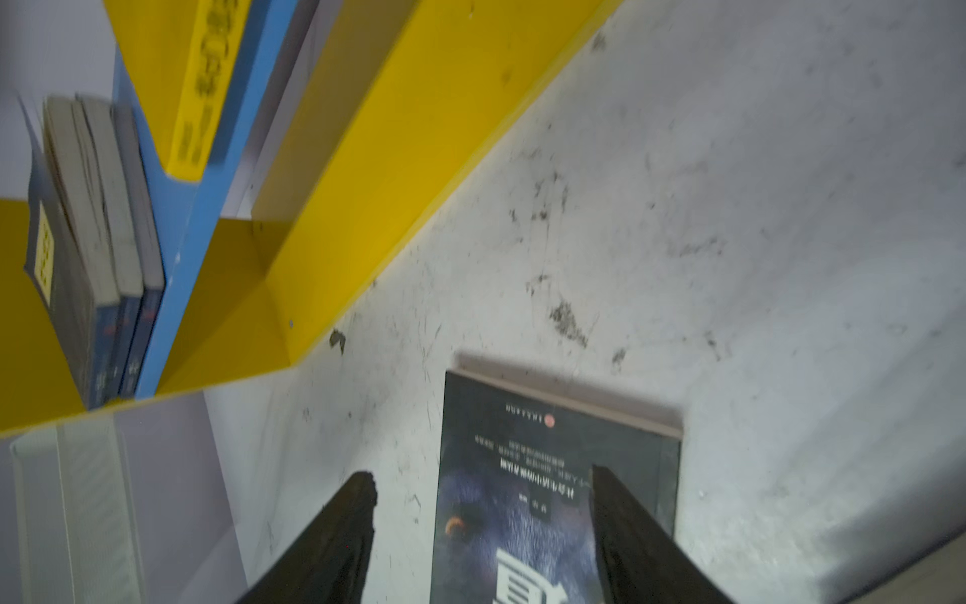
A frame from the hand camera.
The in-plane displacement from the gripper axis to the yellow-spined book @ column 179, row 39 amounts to 93 mm to the left and 107 mm up.
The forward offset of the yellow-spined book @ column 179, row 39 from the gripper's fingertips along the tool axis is 70 mm.
